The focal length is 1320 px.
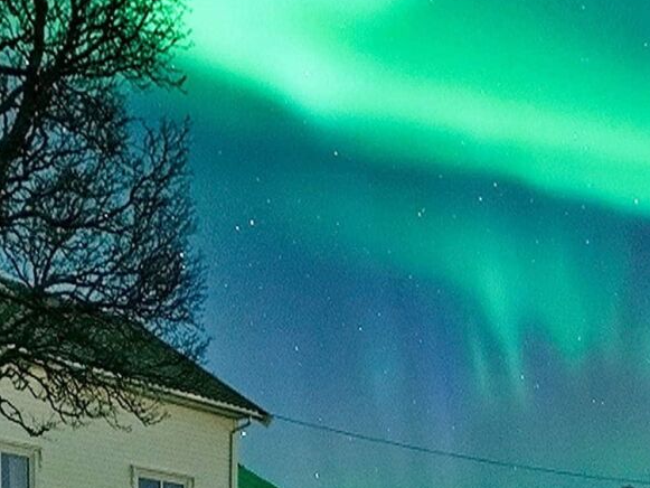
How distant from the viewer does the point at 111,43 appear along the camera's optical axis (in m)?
16.9

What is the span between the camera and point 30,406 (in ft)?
84.3

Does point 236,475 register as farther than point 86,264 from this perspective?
Yes

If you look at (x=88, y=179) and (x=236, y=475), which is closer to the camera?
(x=88, y=179)

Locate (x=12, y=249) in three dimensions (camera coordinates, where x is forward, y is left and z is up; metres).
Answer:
(17.15, 3.98, -0.06)

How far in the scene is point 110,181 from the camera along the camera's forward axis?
676 inches

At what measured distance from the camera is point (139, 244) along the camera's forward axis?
17386 millimetres

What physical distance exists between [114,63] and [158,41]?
0.67 metres

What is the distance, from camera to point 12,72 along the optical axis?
54.6 feet

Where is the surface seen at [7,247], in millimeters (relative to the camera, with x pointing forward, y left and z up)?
(17136, 4050, -49)

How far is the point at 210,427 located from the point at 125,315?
45.2ft

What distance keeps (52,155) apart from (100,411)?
4.41m

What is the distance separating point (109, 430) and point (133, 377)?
26.9 ft

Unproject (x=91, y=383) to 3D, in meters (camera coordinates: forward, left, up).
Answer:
(18.52, 3.23, -1.93)

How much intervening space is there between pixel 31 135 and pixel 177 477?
1453 cm

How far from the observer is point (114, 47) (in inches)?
666

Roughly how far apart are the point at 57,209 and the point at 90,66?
1.85 m

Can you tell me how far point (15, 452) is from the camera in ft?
83.5

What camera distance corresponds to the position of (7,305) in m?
19.2

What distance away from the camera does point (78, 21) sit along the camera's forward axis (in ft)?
55.0
